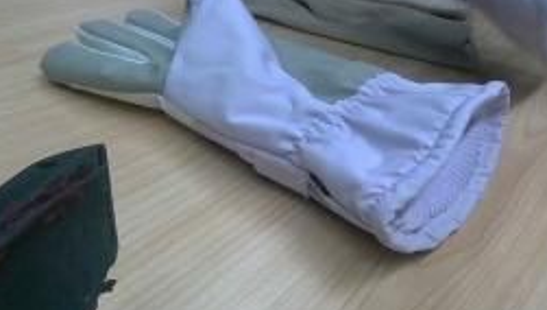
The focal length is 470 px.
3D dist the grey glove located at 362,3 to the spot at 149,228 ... 11.9 in
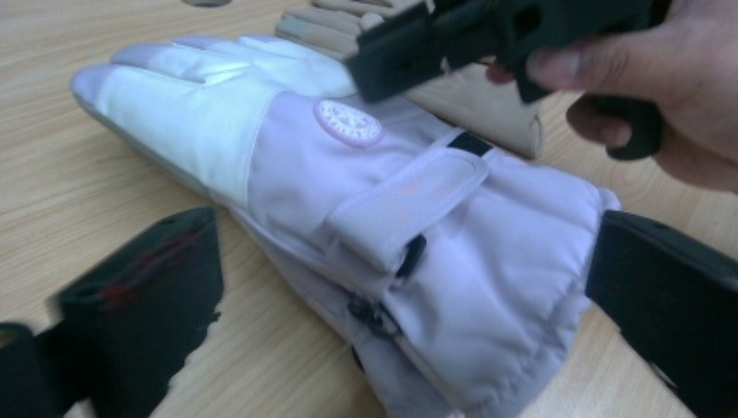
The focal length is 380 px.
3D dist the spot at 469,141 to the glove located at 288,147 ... 2.9 in
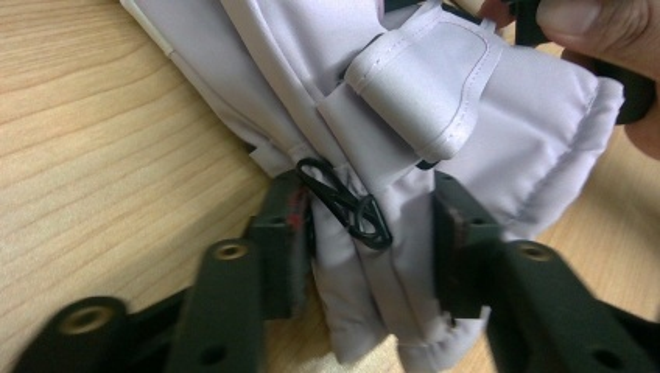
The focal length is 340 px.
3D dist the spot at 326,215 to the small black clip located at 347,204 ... 0.3 in
